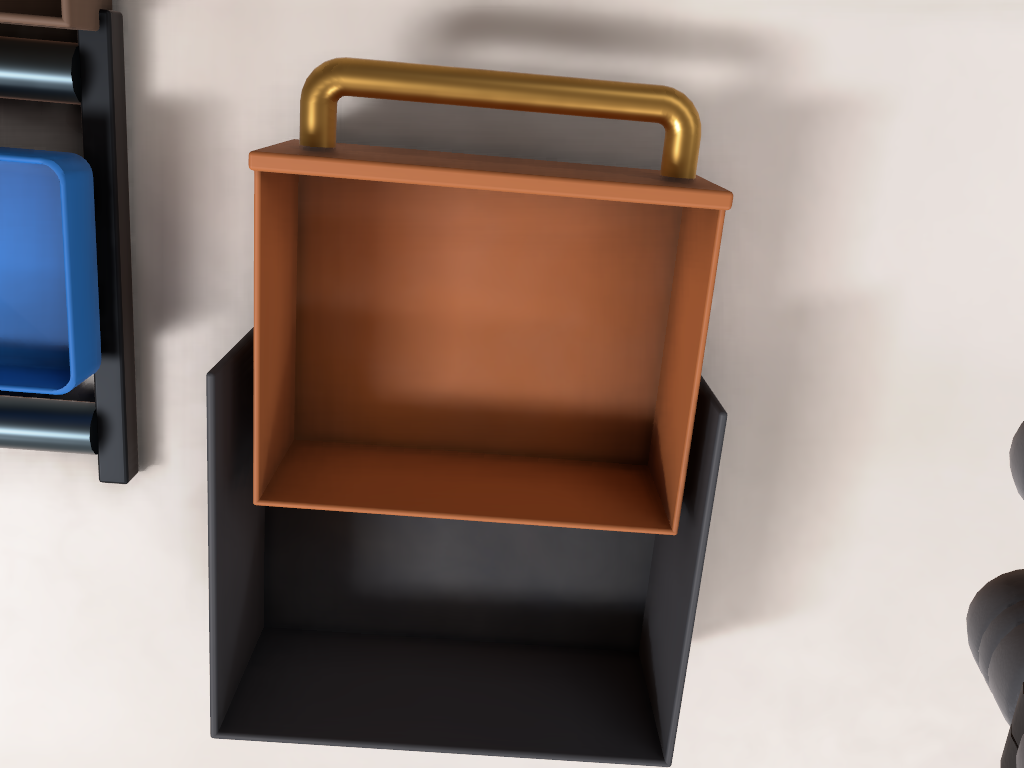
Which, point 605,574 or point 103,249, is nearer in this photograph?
point 103,249

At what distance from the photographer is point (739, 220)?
497mm

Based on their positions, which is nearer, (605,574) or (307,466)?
(307,466)

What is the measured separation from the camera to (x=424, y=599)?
0.557 metres

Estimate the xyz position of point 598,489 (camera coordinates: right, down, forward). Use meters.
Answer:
(0.044, 0.053, 0.488)

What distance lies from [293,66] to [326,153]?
0.284 feet

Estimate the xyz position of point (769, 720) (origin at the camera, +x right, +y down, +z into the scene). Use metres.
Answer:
(0.157, 0.206, 0.589)

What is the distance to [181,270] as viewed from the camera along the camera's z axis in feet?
1.645

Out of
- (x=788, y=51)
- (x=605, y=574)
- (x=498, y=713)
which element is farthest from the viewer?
(x=605, y=574)

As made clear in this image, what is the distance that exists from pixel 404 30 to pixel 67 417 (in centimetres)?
26.2

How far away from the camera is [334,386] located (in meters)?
0.510

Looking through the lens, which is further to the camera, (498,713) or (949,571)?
(949,571)

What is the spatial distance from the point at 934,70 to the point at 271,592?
0.449 meters

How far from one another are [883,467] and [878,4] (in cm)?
24.4

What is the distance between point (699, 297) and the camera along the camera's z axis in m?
0.430

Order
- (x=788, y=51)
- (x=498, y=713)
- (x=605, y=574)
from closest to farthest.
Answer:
1. (x=788, y=51)
2. (x=498, y=713)
3. (x=605, y=574)

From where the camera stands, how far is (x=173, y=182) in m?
0.488

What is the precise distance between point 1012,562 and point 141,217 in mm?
519

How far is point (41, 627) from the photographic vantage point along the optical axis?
564mm

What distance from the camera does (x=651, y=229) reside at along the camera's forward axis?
48.7cm

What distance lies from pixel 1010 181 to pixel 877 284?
0.269ft

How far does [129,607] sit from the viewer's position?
0.561 meters

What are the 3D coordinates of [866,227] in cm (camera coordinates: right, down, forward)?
(18.3, -8.1, 49.9)
